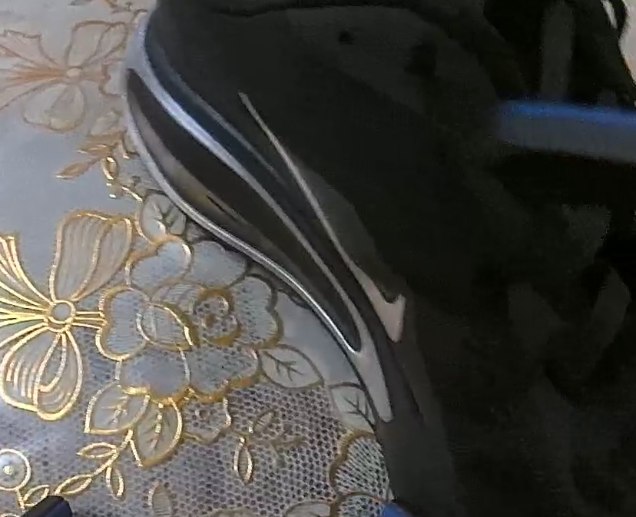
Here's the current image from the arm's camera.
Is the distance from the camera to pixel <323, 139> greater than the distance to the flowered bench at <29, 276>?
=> No.
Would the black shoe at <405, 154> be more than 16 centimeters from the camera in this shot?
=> No.
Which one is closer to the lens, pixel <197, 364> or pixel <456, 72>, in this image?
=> Pixel <456, 72>.
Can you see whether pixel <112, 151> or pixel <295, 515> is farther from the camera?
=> Pixel <112, 151>.
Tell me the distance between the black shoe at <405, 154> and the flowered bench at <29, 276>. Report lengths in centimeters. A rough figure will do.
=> 13 centimeters.
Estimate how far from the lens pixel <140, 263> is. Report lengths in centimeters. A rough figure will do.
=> 19 centimeters.
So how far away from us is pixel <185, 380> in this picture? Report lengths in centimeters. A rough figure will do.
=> 17 centimeters.
